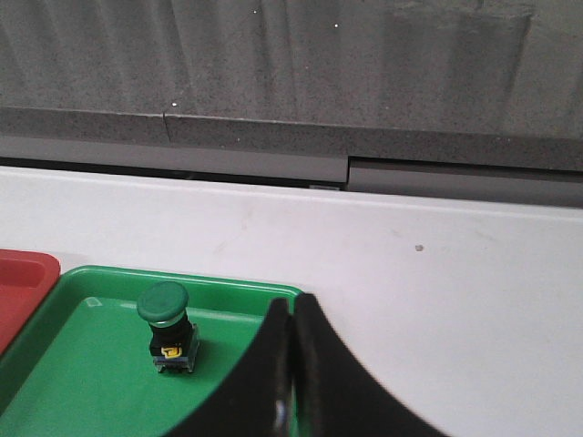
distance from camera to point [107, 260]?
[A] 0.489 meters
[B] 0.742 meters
A
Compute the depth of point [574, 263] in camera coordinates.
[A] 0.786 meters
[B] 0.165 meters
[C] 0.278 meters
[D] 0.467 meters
D
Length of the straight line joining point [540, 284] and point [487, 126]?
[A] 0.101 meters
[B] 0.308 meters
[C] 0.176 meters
C
